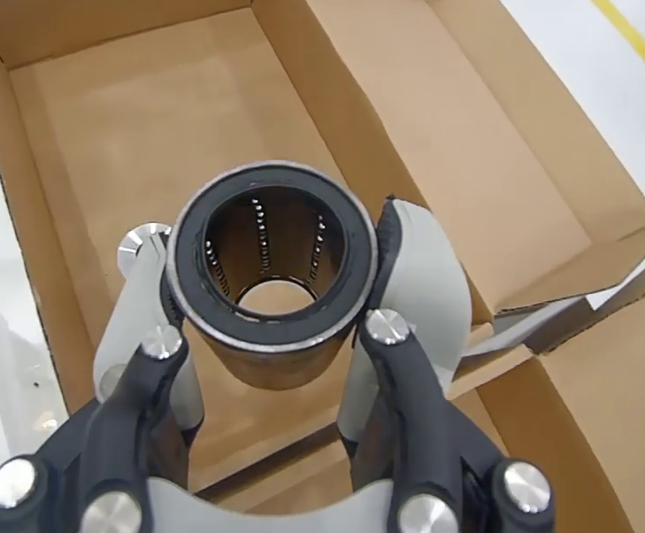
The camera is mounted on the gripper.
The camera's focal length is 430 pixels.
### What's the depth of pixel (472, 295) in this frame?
0.238 m

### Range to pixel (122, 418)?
0.073 m

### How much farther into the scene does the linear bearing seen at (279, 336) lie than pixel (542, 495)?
0.028 m

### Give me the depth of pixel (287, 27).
0.302 m

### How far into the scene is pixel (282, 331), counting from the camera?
0.100 m

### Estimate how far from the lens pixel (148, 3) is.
0.292 m

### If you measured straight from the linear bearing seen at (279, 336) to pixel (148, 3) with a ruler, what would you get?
0.312 m

